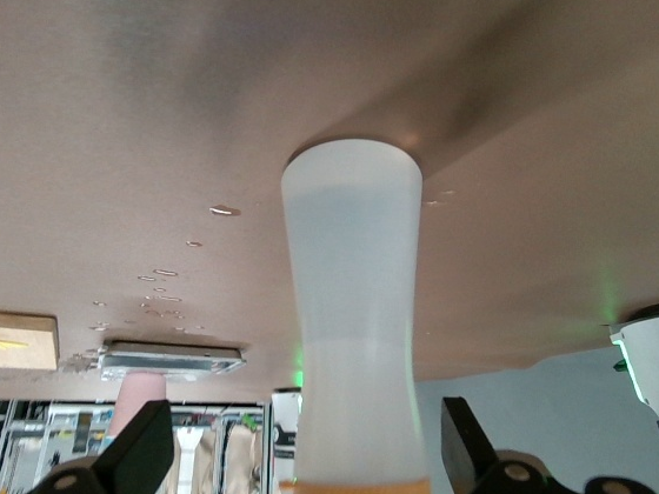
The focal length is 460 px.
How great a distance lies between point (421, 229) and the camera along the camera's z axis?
0.983 ft

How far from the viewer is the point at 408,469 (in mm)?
171

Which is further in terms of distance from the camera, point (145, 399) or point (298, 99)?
point (145, 399)

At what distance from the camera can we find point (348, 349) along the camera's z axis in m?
0.18

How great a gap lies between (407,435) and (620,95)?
161mm

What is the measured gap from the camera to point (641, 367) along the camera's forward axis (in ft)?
1.68

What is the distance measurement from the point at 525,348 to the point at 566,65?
2.218 ft

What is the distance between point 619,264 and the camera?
366 millimetres

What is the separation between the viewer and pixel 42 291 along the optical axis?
42.5cm

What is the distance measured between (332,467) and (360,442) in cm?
1.4

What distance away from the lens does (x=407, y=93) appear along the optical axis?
180 millimetres

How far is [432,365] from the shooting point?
2.949ft

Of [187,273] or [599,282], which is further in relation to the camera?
[599,282]

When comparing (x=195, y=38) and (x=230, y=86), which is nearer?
(x=195, y=38)

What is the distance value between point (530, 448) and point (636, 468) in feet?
1.09

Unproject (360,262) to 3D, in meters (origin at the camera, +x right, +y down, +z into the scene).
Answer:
(0.014, 0.007, 0.197)

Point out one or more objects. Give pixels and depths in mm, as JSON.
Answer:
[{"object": "sauce", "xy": [352, 342], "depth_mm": 186}]

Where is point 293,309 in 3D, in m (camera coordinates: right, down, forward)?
(-0.038, 0.067, 0.492)
